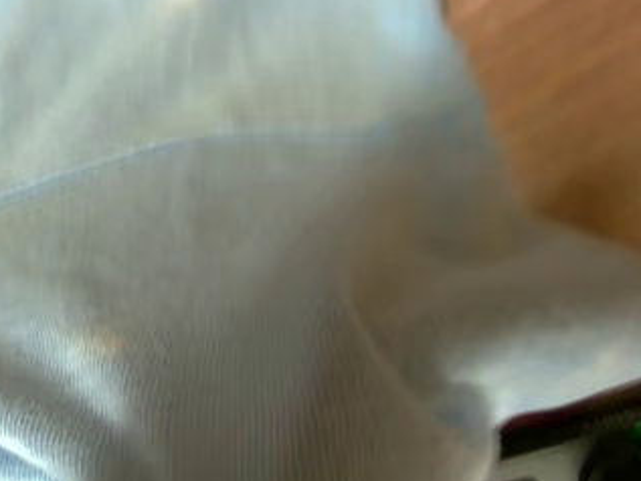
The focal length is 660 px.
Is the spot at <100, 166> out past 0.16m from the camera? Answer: Yes
